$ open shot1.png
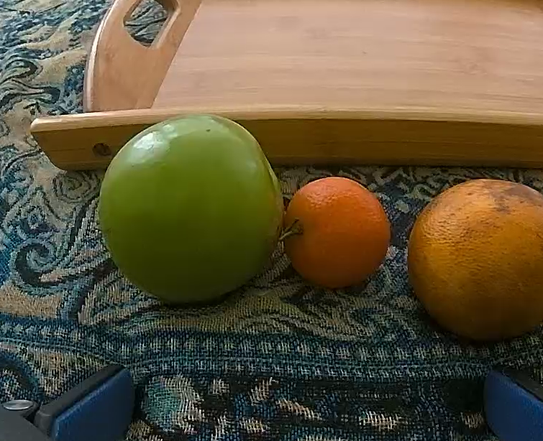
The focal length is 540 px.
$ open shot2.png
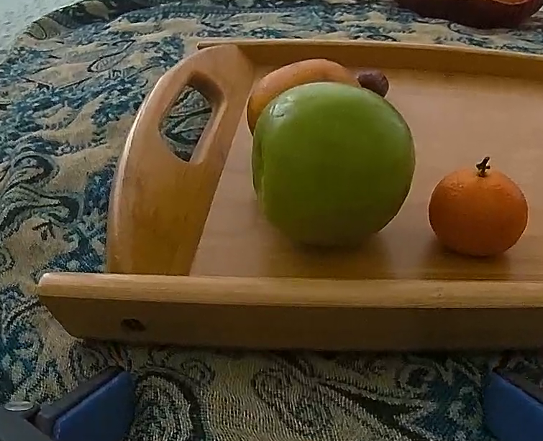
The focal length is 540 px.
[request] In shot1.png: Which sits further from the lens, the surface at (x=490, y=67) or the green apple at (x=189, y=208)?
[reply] The surface at (x=490, y=67)
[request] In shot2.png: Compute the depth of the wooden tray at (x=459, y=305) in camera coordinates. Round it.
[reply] Approx. 14 centimeters
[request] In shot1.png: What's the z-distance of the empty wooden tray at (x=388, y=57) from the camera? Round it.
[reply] Approx. 28 centimeters
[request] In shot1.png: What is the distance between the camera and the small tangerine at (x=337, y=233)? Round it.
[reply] Approx. 16 centimeters
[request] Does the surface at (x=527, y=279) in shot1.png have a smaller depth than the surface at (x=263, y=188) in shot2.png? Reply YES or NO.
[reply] YES
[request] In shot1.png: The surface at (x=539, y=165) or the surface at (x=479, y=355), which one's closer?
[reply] The surface at (x=479, y=355)
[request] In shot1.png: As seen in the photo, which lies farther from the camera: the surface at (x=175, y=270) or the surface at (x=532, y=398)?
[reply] The surface at (x=175, y=270)
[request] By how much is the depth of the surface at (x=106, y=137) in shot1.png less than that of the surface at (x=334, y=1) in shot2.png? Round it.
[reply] 33 centimeters
